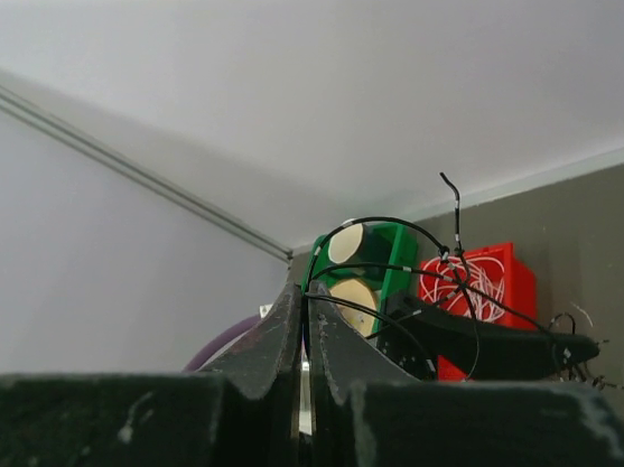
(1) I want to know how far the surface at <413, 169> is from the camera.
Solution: The surface at <413, 169> sits about 0.740 m away.
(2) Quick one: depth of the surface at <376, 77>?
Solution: It's 0.589 m away.
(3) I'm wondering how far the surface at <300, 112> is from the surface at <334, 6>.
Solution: Approximately 0.200 m.
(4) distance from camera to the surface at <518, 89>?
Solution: Its depth is about 0.544 m.
